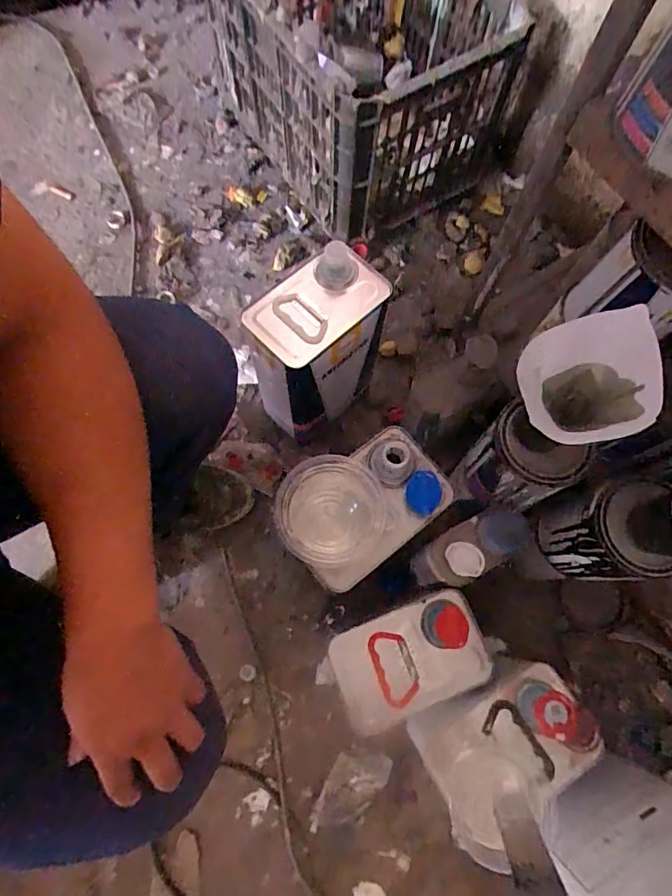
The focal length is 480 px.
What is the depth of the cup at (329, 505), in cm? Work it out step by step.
Endpoints: (330, 455), (331, 568)
Actual span ~ 10.3 cm
Span in the image = sqrt((331 - 330)**2 + (568 - 455)**2) = 113 px
Depth = focal length * actual span / span in the image = 480 * 10.3 / 113 = 43.8 cm
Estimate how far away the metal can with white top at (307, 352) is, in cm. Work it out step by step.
Endpoints: (258, 392), (392, 288)
Actual span ~ 23.7 cm
Span in the image = sqrt((392 - 258)**2 + (392 - 288)**2) = 170 px
Depth = focal length * actual span / span in the image = 480 * 23.7 / 170 = 66.9 cm
